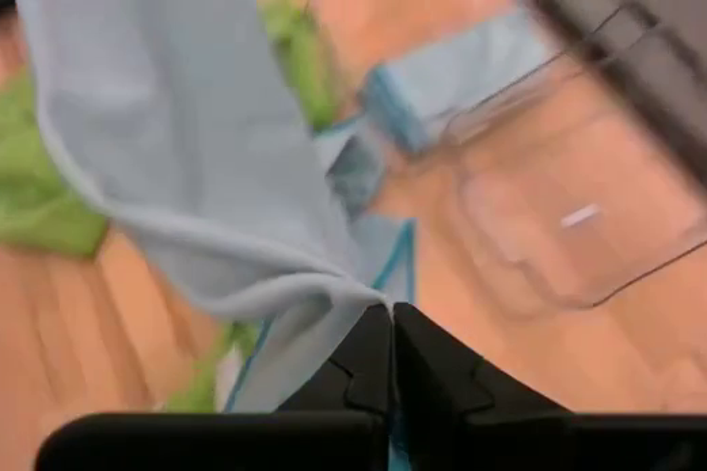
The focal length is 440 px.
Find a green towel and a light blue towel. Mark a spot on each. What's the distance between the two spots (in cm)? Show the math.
Green towel: at (15, 205), depth ≈ 40.4 cm
Light blue towel: at (432, 83), depth ≈ 44.2 cm
Offset in the image plane ≈ 41.4 cm
Depth offset = 44.2 - 40.4 = 3.8 cm
Total distance = √(offset in the image plane² + depth offset²) = √(41.4² + 3.8²) = 41.6 cm
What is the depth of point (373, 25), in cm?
50.1
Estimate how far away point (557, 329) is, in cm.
38.1
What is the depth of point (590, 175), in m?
0.431
